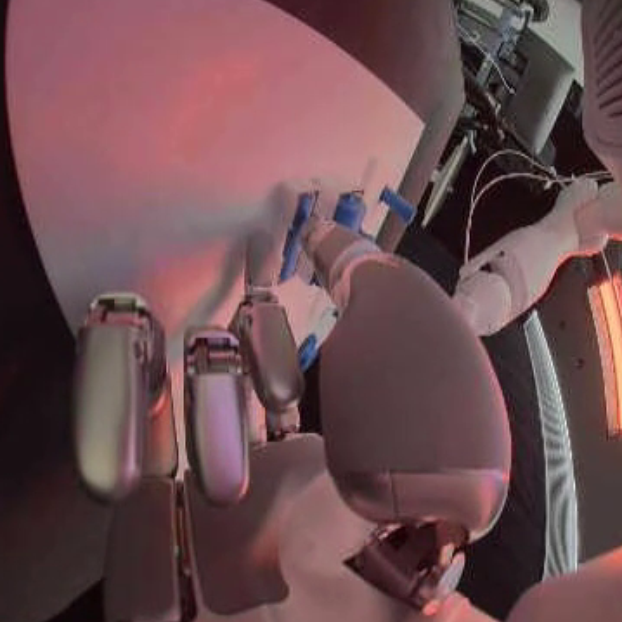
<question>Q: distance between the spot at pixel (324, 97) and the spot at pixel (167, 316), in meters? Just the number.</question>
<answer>0.121</answer>
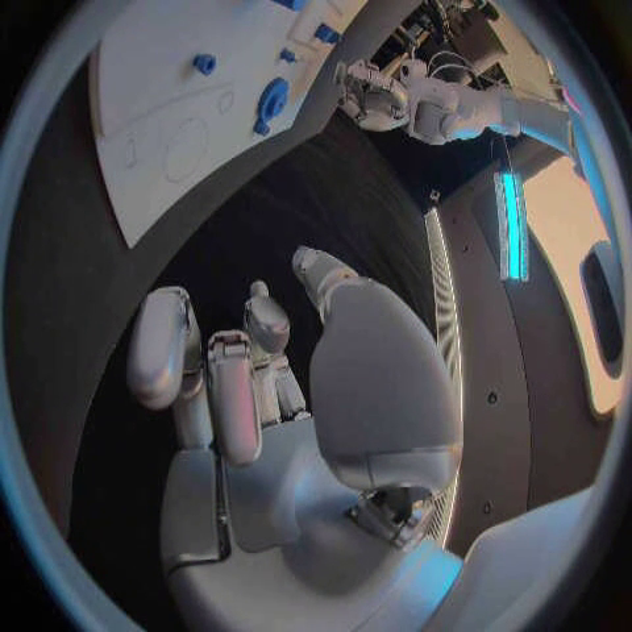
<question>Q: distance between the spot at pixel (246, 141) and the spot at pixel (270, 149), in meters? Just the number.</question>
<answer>0.154</answer>
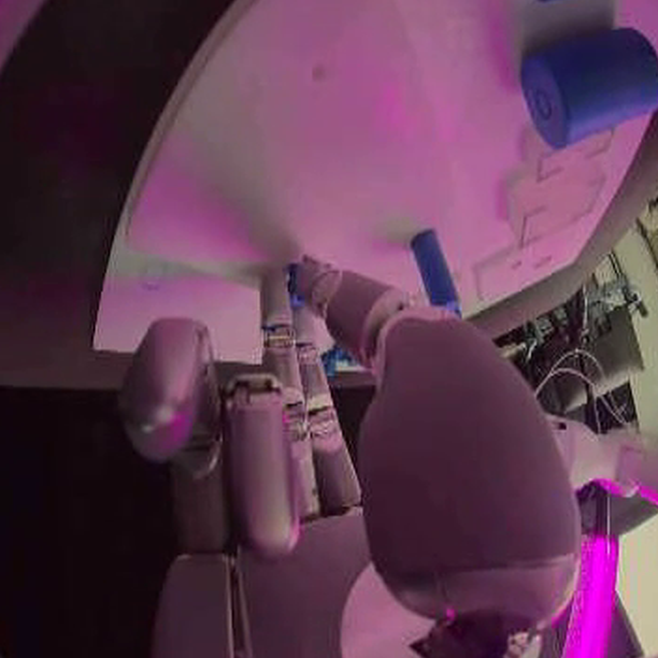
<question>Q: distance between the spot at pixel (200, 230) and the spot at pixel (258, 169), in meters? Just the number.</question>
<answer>0.039</answer>
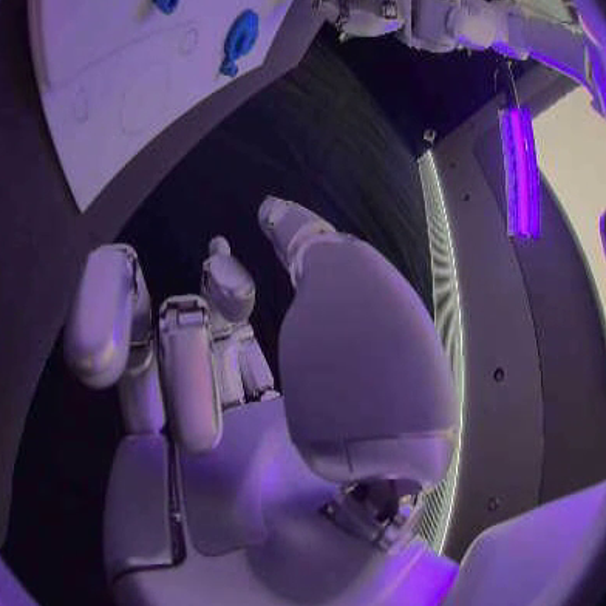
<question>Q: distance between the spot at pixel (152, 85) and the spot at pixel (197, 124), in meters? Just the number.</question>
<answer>0.178</answer>
